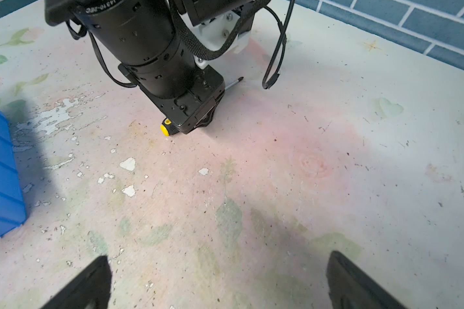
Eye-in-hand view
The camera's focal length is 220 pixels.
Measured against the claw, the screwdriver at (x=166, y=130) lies left.
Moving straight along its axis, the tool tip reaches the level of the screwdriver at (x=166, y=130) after 0.208 metres.
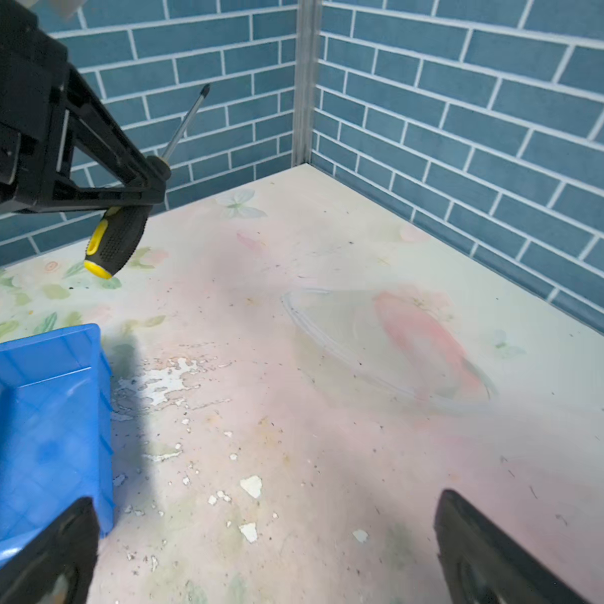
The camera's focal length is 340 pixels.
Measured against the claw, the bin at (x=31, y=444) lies left.
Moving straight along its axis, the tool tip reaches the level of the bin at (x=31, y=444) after 0.193 metres.
